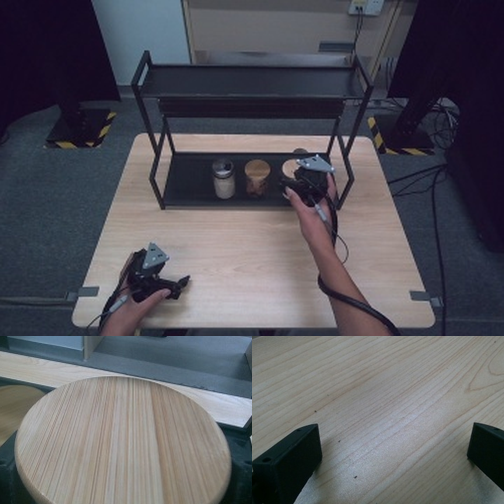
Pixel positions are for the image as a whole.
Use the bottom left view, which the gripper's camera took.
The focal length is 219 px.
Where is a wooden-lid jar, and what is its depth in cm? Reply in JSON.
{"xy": [122, 457], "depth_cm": 6.6}
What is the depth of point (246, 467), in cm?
6.8
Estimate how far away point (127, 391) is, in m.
0.092
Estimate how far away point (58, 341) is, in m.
1.559
